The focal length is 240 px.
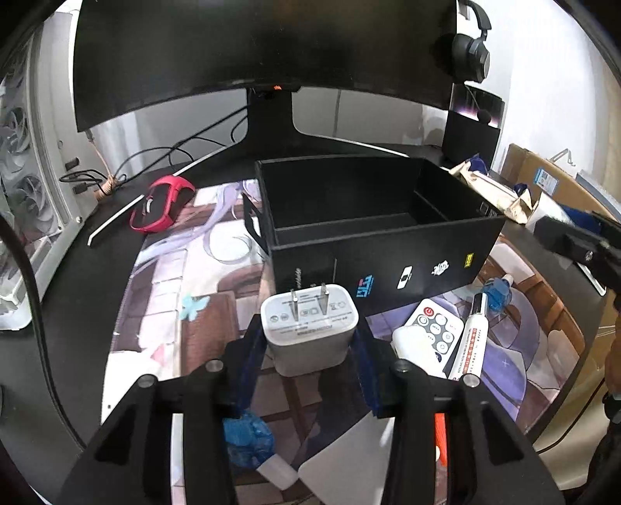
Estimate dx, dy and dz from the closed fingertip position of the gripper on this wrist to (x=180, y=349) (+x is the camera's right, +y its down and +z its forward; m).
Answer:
(-0.086, 0.026, 0.004)

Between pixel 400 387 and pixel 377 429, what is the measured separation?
37 millimetres

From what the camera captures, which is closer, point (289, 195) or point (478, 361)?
point (478, 361)

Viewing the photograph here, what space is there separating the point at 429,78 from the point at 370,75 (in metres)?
0.115

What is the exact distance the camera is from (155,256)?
20.3cm

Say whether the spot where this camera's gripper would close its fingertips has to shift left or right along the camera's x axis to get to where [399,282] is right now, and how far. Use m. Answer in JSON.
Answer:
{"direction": "right", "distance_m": 0.058}

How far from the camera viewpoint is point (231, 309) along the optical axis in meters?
0.162

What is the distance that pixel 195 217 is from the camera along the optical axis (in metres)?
0.252

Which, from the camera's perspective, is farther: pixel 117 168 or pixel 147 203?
pixel 117 168

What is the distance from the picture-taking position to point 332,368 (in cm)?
13.1

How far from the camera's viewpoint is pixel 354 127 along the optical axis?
0.491 metres

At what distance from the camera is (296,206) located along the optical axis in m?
0.219

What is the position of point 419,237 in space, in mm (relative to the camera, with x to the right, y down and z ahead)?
(61, -11, 121)

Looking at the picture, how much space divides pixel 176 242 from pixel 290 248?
6.85 inches

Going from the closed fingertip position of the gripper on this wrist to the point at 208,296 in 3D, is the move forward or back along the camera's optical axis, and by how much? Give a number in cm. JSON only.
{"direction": "forward", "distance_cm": 3.9}

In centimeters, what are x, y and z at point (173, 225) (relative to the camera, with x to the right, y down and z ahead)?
(-15.7, -3.7, 24.2)

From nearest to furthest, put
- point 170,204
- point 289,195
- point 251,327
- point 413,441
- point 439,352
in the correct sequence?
point 413,441 < point 251,327 < point 439,352 < point 289,195 < point 170,204

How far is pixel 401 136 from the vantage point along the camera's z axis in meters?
0.551

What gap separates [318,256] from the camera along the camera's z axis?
0.111 m

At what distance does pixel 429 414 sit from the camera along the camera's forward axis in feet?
0.166

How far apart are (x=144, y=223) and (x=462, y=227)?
29.2 centimetres

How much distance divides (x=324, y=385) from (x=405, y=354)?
0.049m

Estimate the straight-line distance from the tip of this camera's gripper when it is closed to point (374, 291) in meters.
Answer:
0.045

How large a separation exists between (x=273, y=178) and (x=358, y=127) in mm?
410

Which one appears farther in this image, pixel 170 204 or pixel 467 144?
pixel 467 144

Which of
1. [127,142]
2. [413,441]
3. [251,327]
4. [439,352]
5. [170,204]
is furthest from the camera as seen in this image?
[127,142]

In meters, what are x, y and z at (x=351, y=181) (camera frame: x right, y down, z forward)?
(0.039, -0.073, 0.215)
